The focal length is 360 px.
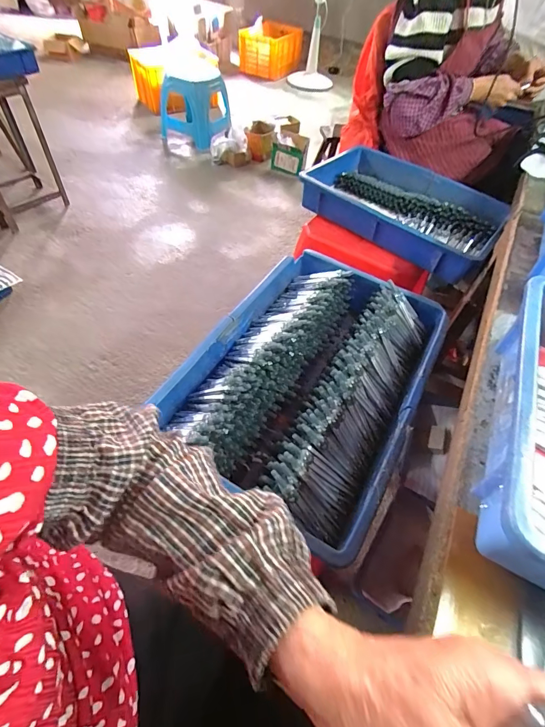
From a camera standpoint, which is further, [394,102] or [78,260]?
[78,260]

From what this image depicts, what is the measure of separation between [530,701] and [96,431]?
276mm

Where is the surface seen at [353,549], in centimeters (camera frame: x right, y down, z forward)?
(8.1, 18.8, 36.6)

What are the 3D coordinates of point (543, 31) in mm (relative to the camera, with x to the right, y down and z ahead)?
(1091, -1336, 1460)

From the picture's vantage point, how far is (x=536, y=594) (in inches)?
10.20

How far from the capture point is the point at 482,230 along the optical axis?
0.774m

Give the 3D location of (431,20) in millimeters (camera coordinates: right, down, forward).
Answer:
(361, -782, 828)

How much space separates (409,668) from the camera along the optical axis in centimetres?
16.4

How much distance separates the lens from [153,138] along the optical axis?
1986 mm

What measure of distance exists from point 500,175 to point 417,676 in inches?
50.62

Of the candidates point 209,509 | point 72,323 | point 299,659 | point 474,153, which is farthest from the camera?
point 72,323

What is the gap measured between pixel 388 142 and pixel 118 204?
49.82 inches

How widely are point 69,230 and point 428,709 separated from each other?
5.843 feet

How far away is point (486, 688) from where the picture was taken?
15.7 centimetres

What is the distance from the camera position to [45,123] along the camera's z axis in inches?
76.19

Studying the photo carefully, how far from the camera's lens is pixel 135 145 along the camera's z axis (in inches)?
78.83

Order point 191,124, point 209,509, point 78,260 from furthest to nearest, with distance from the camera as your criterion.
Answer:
point 191,124 > point 78,260 > point 209,509

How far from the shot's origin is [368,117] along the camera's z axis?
3.457 ft

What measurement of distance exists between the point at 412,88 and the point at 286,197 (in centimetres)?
97.0

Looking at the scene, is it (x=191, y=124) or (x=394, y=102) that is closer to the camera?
(x=394, y=102)

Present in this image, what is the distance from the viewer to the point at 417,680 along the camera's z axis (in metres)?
0.159

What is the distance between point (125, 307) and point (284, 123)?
1.619m

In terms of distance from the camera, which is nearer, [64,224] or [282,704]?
[282,704]
